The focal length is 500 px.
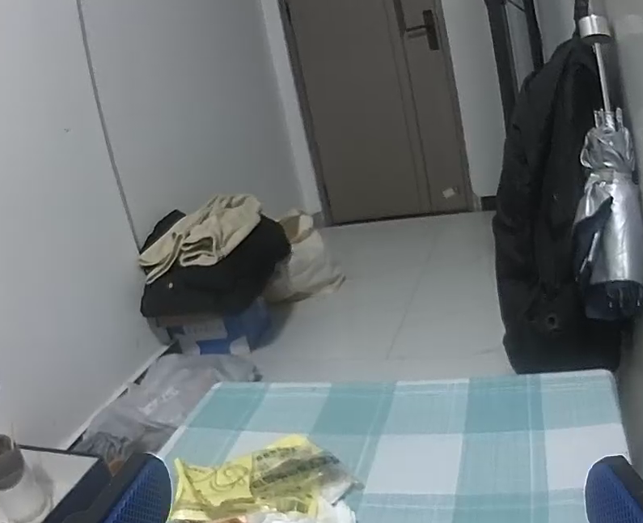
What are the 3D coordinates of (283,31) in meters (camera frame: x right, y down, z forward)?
(-0.234, -1.270, 2.544)

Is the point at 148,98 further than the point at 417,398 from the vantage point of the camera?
Yes

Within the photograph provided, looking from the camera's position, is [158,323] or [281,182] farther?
[281,182]

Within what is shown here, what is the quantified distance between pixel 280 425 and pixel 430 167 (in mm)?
2283

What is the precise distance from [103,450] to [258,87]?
6.371 feet

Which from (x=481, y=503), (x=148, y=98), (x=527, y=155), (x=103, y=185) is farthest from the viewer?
(x=148, y=98)

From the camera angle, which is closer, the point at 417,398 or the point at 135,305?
the point at 417,398

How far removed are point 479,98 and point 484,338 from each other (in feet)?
4.886

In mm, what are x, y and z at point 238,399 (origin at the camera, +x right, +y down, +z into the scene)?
(-94, 150, 533)

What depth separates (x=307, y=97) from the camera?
8.767 feet

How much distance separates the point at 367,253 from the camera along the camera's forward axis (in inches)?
88.10

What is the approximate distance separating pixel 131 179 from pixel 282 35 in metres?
1.430

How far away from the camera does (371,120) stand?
259.2 centimetres

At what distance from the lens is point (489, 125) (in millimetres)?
2376

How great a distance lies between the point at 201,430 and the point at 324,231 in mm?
2279

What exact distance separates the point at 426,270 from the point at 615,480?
1.853 metres

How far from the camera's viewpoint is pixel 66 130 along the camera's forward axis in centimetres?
132.7

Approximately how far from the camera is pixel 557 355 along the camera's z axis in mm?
549

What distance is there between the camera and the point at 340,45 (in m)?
2.512

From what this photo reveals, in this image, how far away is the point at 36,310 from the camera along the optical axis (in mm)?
1173

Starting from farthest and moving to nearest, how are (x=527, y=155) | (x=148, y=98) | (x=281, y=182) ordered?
(x=281, y=182) > (x=148, y=98) > (x=527, y=155)

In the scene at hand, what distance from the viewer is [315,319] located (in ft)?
5.580

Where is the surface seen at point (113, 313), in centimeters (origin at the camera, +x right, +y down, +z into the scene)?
(-64.0, 14.6, 143.2)
